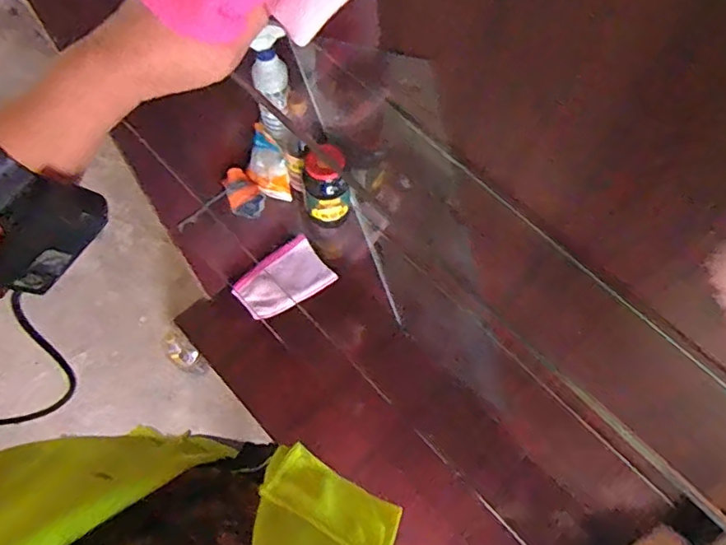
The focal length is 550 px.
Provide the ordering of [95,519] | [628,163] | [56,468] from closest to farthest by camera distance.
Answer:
[95,519]
[56,468]
[628,163]

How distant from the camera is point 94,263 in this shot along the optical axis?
7.781 ft

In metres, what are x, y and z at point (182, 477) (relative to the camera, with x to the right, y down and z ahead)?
(-0.096, 0.109, 0.295)

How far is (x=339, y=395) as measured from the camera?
1.307 m

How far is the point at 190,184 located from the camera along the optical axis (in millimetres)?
1062

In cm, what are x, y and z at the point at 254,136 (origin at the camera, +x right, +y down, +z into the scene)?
(-20.7, -26.0, 106.0)

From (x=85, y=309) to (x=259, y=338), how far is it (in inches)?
50.02

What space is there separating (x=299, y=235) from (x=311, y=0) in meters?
1.184

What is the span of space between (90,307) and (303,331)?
134.2cm

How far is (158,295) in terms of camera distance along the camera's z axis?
220.5cm

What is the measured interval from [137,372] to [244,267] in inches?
35.18

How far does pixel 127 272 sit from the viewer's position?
91.09 inches

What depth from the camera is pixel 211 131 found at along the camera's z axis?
1.018m

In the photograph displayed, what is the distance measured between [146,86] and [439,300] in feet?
3.287

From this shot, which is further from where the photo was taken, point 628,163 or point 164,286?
point 164,286

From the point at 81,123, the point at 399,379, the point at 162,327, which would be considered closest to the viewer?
the point at 81,123

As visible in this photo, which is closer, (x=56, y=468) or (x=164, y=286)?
(x=56, y=468)

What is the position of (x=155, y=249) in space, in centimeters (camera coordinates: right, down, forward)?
(-86.8, -9.5, 231.6)

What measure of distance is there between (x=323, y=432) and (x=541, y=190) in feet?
2.373

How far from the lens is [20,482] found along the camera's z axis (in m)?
0.243

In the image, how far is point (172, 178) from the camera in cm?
103.2

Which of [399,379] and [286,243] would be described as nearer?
[399,379]

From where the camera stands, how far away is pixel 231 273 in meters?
1.432
